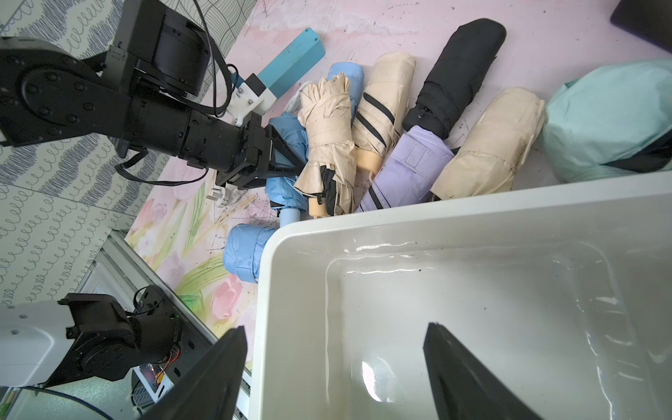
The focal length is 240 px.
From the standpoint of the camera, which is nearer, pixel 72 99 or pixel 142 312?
pixel 72 99

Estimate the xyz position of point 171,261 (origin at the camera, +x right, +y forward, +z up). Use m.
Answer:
(-0.305, 0.443, -0.099)

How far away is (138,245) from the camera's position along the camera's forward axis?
49.0 centimetres

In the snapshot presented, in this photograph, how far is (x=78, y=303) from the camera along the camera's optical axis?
0.943 feet

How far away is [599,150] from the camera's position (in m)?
0.212

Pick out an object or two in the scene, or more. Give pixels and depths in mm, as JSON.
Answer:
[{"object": "beige umbrella", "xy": [328, 146], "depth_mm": 297}]

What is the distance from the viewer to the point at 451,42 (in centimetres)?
31.8

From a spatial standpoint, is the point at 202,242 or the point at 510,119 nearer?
the point at 510,119

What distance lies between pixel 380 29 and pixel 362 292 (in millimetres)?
416

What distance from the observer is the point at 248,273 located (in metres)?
0.335

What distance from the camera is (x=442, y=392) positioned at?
8.2 cm

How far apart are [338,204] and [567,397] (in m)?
0.277

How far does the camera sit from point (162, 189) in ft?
1.687

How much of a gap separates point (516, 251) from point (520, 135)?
0.377 ft

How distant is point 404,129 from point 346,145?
0.311 feet

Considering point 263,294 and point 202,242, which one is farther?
point 202,242

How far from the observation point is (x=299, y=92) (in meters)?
0.390

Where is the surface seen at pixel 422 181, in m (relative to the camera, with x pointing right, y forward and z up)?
(0.109, 0.283, 0.027)
